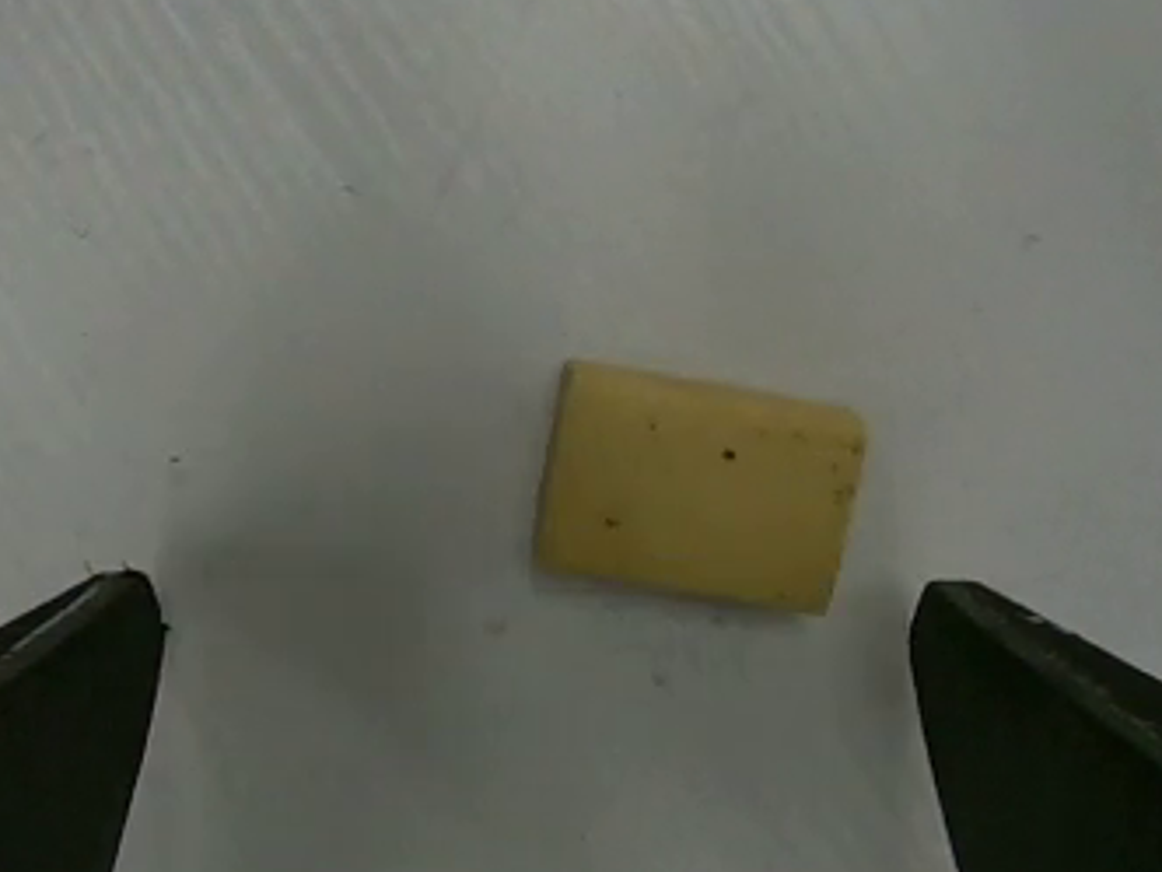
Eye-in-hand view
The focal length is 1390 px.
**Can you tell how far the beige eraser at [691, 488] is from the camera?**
143 millimeters

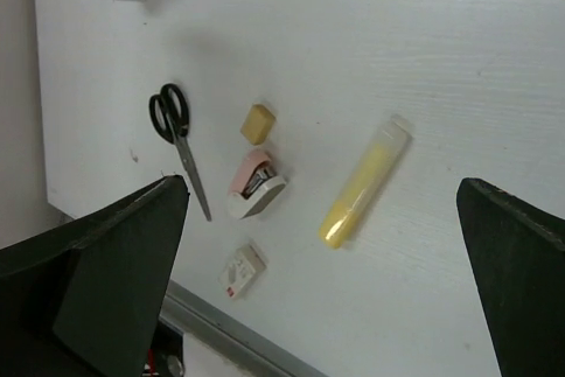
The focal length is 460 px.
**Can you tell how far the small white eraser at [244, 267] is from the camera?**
448 millimeters

